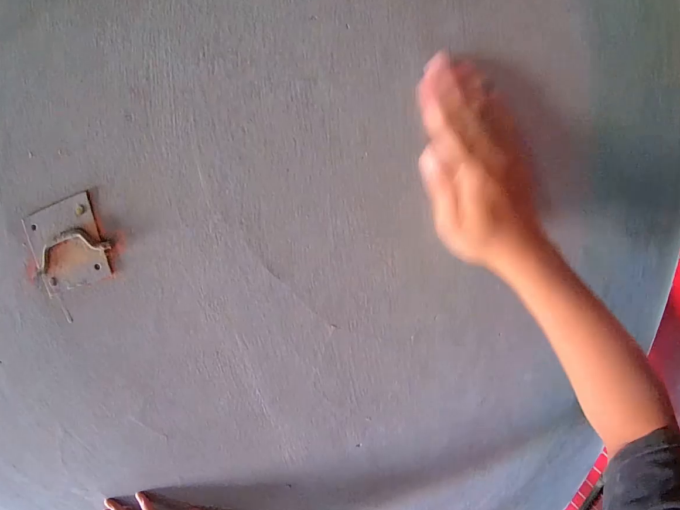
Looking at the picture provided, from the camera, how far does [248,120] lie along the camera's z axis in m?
0.221

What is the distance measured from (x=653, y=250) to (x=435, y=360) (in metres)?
0.486

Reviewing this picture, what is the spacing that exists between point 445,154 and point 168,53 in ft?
0.692

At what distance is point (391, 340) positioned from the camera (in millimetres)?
327

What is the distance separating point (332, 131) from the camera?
9.55 inches

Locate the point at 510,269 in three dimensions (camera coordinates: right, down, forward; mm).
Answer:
(139, 11, 273)

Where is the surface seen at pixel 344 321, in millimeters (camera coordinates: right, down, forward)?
(3, 56, 302)

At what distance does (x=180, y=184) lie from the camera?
0.220 m

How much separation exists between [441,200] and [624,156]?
0.324 meters

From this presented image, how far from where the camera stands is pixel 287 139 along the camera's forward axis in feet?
0.768

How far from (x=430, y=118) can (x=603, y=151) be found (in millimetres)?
273

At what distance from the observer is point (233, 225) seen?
0.242 meters

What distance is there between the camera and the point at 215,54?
0.196m

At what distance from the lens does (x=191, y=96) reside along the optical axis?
0.659ft

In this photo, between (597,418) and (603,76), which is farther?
(603,76)

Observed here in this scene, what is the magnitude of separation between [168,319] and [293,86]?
0.187 meters

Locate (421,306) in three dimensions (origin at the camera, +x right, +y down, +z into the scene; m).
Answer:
(0.076, 0.048, 0.326)

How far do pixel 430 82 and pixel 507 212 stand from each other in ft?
0.387

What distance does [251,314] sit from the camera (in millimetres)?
270
